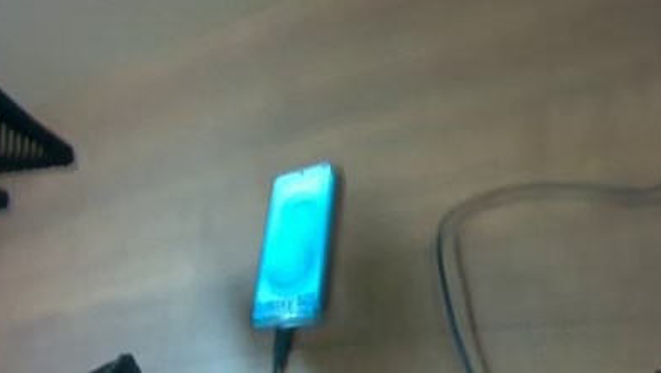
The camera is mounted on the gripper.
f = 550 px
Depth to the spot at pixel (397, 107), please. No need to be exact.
52 cm
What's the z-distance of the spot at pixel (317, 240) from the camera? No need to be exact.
47 cm
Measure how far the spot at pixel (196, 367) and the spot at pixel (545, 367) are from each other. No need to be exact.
29 cm
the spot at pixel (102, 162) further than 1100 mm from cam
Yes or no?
no
